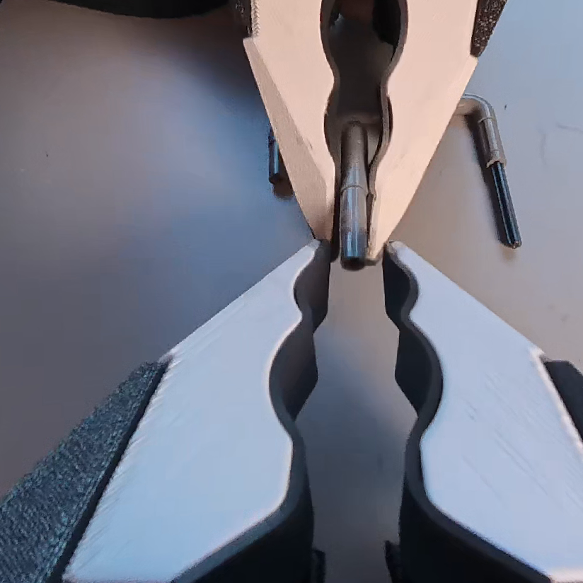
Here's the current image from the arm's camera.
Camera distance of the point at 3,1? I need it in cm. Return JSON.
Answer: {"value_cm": 30.7}
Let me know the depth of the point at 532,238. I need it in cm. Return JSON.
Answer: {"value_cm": 18.8}
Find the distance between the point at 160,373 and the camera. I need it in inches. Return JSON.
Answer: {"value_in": 3.8}
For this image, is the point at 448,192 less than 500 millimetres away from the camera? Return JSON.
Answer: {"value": true}
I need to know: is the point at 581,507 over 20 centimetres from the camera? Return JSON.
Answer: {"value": false}
